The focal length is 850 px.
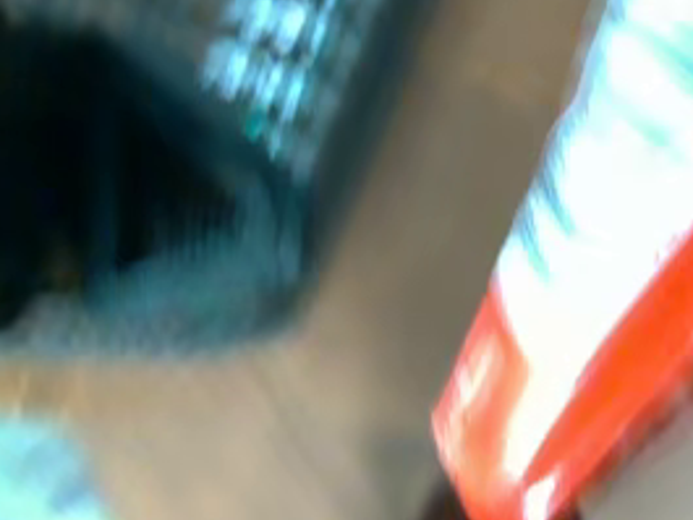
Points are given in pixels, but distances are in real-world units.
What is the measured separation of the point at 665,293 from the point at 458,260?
404 millimetres

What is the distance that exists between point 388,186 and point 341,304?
82 millimetres

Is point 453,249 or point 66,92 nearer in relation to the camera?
point 66,92

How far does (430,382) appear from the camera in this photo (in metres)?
0.468

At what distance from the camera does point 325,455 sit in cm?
53.3

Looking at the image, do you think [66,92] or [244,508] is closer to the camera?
[66,92]

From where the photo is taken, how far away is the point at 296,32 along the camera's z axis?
20.13 inches

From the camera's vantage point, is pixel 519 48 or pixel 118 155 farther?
pixel 519 48

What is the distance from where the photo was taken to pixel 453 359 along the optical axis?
0.458m

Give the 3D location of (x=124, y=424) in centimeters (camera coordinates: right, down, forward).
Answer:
(-19.0, 14.4, 78.6)

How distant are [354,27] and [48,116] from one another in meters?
0.365

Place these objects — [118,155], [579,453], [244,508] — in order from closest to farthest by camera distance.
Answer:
[579,453] → [118,155] → [244,508]

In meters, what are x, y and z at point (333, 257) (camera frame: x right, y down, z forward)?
(-0.006, -0.002, 0.573)

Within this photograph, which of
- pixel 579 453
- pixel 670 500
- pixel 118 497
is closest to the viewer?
pixel 579 453

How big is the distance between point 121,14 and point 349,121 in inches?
6.13

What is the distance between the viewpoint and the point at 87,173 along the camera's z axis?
18.9cm

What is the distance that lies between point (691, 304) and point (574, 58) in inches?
15.30

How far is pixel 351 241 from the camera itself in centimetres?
56.0

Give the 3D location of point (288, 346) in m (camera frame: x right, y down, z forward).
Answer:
(-0.036, 0.059, 0.594)

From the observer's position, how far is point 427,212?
50.2 cm

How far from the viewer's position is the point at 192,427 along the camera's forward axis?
682mm

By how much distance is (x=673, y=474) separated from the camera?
33.4cm

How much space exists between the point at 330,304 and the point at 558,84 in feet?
0.701
